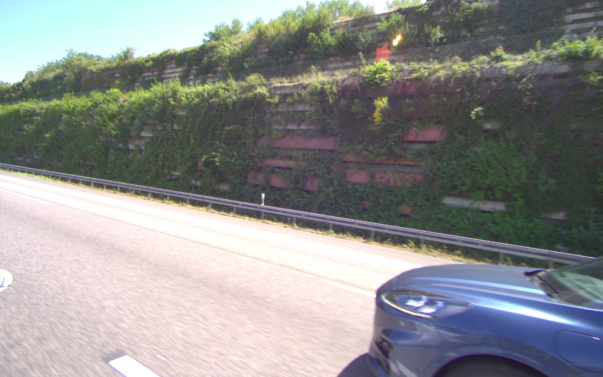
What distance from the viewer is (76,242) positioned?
250 inches

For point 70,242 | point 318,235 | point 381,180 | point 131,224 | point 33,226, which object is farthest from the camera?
point 381,180

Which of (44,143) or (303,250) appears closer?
(303,250)

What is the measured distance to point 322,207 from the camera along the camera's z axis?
680 inches

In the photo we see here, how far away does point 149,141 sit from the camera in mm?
27389

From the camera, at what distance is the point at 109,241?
684 cm

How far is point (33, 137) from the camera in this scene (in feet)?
132

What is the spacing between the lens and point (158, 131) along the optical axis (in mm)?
27570

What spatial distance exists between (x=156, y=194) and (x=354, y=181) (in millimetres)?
15229

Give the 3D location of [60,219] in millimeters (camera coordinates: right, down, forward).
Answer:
(-6949, 615, 8894)

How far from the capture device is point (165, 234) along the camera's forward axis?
8.63 metres

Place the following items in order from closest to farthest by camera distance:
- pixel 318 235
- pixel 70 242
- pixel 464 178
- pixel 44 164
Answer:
pixel 70 242, pixel 318 235, pixel 464 178, pixel 44 164

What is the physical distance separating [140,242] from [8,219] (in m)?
3.80

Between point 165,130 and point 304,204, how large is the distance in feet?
53.1

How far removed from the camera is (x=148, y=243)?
7.17m

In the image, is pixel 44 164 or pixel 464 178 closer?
pixel 464 178

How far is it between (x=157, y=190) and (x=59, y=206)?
8914mm

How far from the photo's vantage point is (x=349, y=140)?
17.7m

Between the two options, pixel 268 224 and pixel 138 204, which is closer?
pixel 268 224

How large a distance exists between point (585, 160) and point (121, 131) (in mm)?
33961

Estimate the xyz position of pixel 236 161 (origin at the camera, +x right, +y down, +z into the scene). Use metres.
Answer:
(-4.42, -2.30, 20.79)

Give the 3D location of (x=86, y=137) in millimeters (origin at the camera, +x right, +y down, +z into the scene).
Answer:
(-23242, -6171, 33253)

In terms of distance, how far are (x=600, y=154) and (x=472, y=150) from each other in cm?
439
